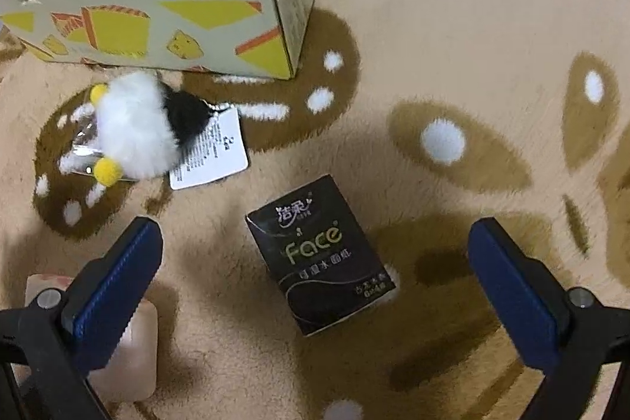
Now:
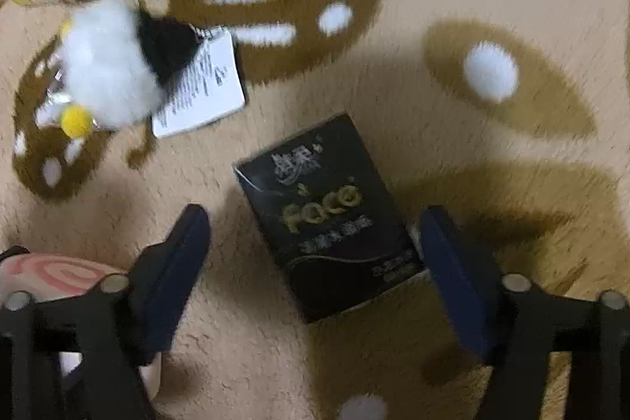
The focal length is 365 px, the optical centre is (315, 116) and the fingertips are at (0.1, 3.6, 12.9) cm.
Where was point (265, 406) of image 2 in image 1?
[260, 411]
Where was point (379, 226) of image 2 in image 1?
[357, 256]
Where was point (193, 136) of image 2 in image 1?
[204, 190]
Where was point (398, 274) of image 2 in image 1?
[374, 291]
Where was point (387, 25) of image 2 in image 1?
[361, 106]
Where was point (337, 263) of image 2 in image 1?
[326, 285]
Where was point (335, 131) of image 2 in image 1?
[321, 188]
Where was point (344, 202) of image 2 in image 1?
[330, 239]
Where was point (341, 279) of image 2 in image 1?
[329, 297]
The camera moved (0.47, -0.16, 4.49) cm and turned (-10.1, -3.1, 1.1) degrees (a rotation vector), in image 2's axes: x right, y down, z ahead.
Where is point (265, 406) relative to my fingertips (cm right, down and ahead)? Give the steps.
In image 1: (260, 411)
Lens distortion: too large to triangulate
Estimated depth: about 12.2 cm
Right of the camera: about -2.2 cm
Down from the camera: about 12.8 cm
Offset = (right, down, depth) - fingertips = (-2.2, 12.8, 12.2) - (0.1, 3.6, 12.9) = (-2.3, 9.2, -0.7) cm
Between the fingers? no
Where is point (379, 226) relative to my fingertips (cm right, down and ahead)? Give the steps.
In image 1: (357, 256)
Lens distortion: too large to triangulate
Estimated depth: about 11.7 cm
Right of the camera: about 2.1 cm
Down from the camera: about 3.7 cm
Offset = (right, down, depth) - fingertips = (2.1, 3.7, 11.7) - (0.1, 3.6, 12.9) = (2.0, 0.1, -1.2) cm
Between the fingers? maybe
